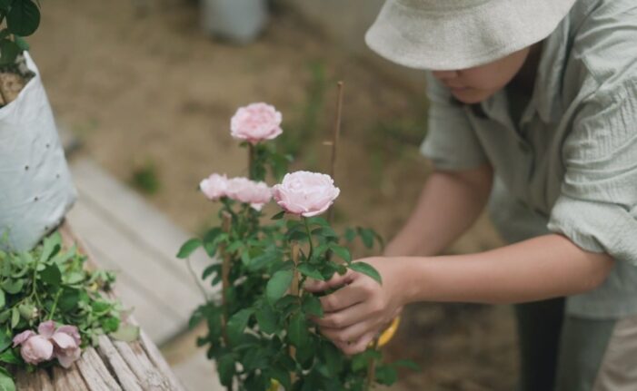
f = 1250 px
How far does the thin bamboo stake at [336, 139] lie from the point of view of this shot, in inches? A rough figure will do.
63

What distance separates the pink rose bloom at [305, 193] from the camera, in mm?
1328

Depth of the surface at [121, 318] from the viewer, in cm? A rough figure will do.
155

